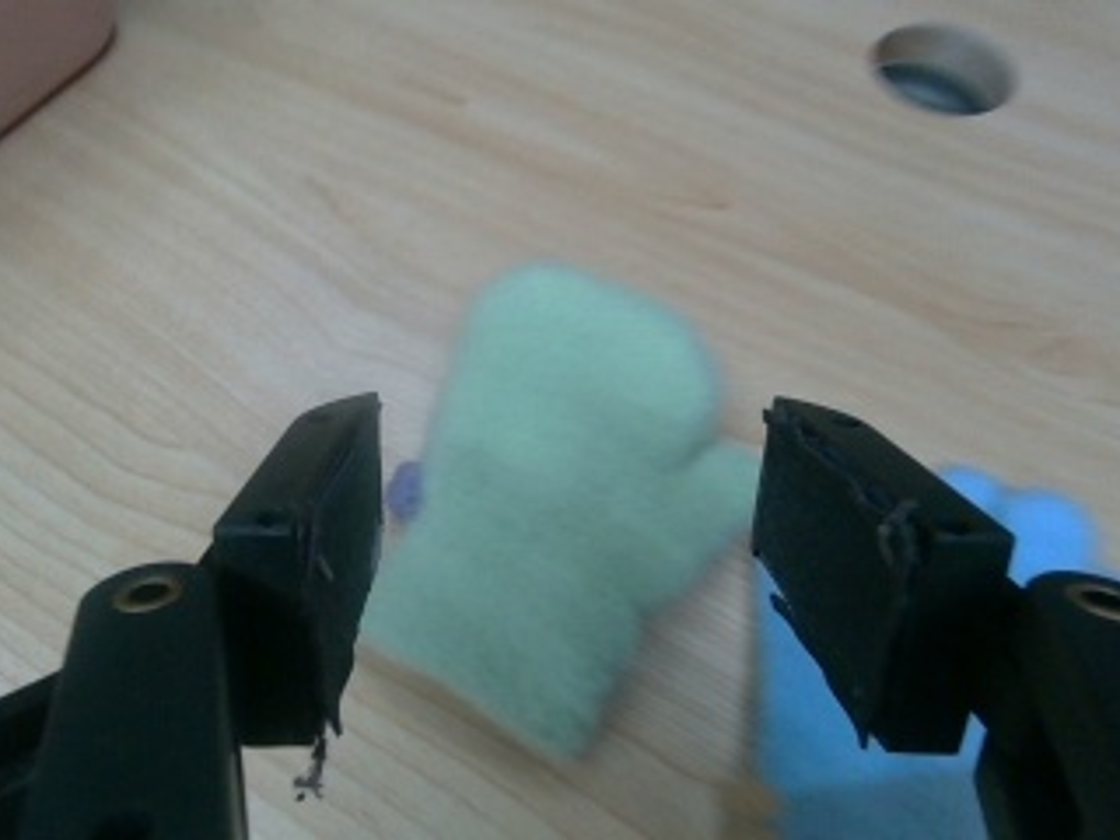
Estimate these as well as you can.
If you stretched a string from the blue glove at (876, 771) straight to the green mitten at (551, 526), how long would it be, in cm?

The distance is about 8.4 centimeters.

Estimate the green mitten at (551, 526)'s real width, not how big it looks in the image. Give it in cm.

Around 7.2 centimeters across.

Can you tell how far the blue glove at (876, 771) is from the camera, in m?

Close to 0.158 meters.

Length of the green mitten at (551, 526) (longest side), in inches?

4.1 inches or so.

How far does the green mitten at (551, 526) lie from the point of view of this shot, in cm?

Looks like 17.5 centimeters.

